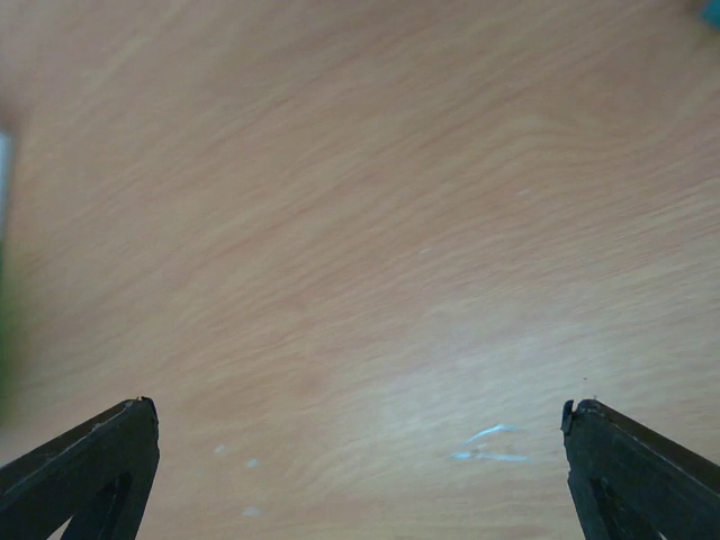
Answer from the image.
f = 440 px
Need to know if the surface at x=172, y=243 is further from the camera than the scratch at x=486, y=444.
yes
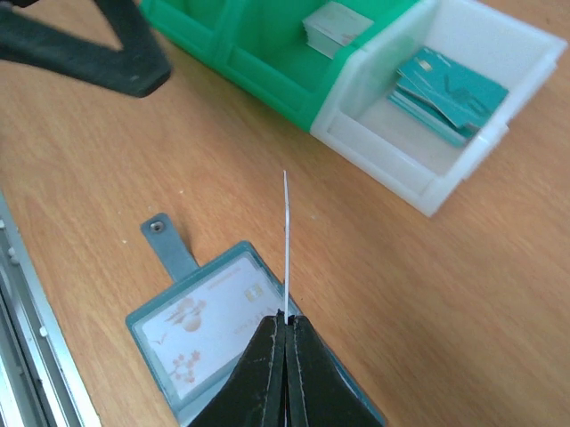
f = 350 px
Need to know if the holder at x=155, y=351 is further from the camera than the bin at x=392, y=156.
no
